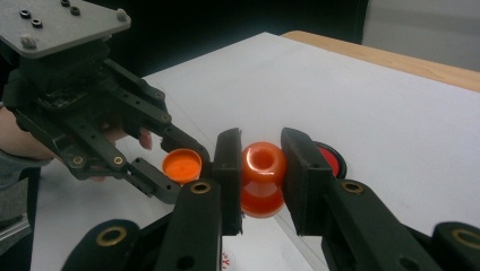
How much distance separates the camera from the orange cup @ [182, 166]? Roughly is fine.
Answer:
0.17 m
